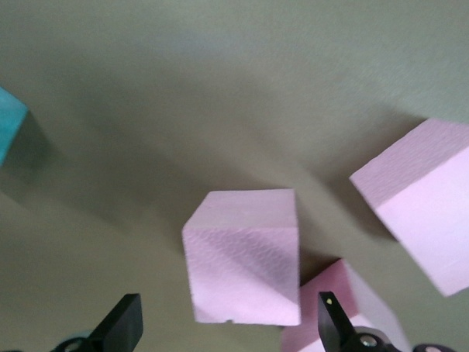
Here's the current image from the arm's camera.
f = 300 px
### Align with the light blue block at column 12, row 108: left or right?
left

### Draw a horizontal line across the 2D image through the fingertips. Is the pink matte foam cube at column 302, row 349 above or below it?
Below.

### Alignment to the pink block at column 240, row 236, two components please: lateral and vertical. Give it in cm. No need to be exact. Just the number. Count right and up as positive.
1, 4

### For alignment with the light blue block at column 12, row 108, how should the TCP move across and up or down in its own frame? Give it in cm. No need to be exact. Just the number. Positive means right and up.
-15, 11

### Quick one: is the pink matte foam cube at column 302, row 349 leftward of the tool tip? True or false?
False.

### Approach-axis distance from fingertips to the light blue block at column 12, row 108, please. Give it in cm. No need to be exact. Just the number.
6

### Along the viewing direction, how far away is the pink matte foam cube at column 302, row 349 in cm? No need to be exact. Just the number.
17

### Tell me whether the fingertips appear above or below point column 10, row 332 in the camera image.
Above.

